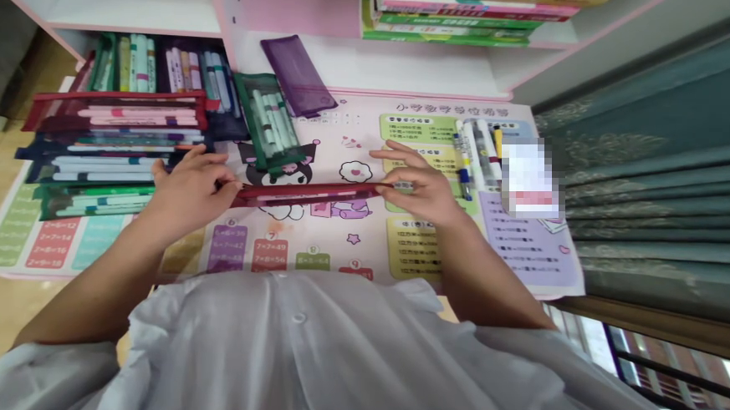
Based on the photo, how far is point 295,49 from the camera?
409 millimetres

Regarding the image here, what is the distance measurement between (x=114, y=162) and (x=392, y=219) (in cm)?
39.8

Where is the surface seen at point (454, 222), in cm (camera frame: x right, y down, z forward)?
(9.7, 2.4, 35.8)

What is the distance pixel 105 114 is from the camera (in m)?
0.226

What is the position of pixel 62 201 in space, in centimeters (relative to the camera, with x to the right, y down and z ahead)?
(-40.1, 0.4, 25.2)

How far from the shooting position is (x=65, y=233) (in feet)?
0.849

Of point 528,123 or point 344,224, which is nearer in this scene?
point 344,224

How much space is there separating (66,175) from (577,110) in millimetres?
1262

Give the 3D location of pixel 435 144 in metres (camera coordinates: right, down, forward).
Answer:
(0.112, -0.134, 0.470)

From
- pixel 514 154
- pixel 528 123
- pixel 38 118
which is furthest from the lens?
pixel 528 123

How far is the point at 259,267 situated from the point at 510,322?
297mm

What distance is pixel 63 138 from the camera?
0.828 ft

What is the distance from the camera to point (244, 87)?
352 millimetres

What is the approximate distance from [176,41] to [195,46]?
1.17 inches

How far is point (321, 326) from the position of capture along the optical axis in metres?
0.222

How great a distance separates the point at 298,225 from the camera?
373mm

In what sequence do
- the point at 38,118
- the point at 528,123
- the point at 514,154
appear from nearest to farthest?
the point at 38,118 < the point at 514,154 < the point at 528,123

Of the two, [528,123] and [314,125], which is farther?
[528,123]

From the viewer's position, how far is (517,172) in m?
0.497

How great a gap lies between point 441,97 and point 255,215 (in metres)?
0.428

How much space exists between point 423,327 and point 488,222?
279mm

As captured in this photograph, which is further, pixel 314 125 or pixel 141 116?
pixel 314 125

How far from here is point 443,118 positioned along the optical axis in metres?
0.485
